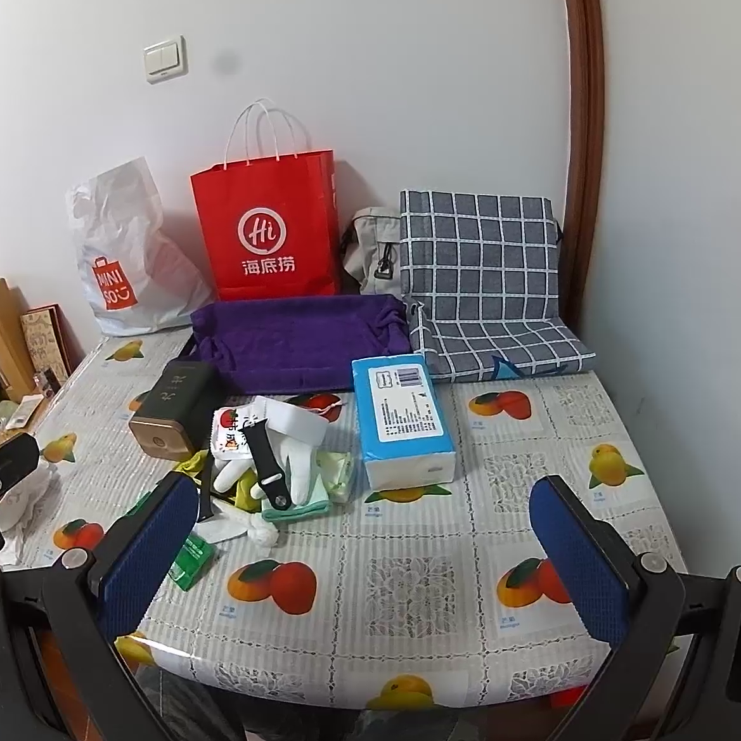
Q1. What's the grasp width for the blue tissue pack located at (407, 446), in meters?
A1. 0.086

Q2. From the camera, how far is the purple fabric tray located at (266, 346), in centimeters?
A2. 60.6

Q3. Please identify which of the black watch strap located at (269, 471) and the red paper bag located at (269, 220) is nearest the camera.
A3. black watch strap

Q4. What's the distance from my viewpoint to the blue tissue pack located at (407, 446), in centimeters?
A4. 36.4

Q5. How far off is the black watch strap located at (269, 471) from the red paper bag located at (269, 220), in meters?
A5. 0.429

